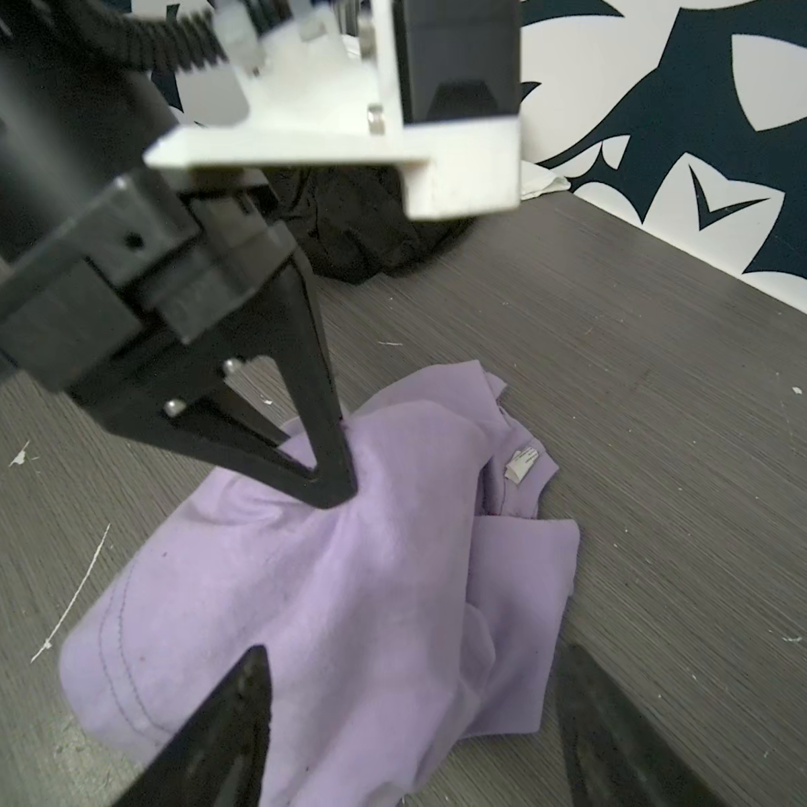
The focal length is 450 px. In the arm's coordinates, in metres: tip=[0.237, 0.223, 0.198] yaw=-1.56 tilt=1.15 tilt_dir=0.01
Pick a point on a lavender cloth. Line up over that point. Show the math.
Lavender cloth: at (399, 595)
Going straight down, the gripper lands at: (414, 719)
Gap right in the picture ~ -0.006 m
Gap up in the picture ~ 0.033 m
Picture right, in the arm's axes = (cos(yaw), sin(yaw)) = (cos(-1.56), sin(-1.56)) = (0.011, -1.000)
Picture up, in the arm's axes = (-sin(yaw), cos(yaw)) = (1.000, 0.011)
Move = gap right * picture right + gap up * picture up = -0.006 * (0.011, -1.000) + 0.033 * (1.000, 0.011) = (0.033, 0.006) m
Goal = tip + move = (0.237, 0.223) + (0.033, 0.006) = (0.270, 0.229) m
Length of the move = sqrt(0.033**2 + 0.006**2) = 0.034 m
Lined up before moving (within 0.02 m)? 0.034 >= 0.02, so no
